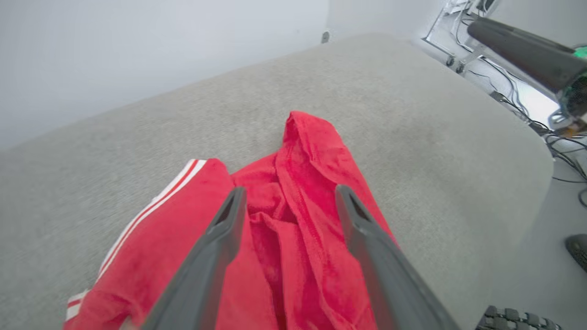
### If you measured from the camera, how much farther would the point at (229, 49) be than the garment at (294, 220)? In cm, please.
~30.3 cm

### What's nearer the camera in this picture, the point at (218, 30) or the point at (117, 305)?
The point at (117, 305)

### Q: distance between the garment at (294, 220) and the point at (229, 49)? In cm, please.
~45.7 cm

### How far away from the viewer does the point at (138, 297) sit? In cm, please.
~14.9 cm

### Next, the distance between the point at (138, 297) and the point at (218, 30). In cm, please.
~48.6 cm

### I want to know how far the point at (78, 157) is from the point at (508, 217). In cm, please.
~57.8 cm

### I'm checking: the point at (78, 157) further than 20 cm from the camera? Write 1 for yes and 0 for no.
1

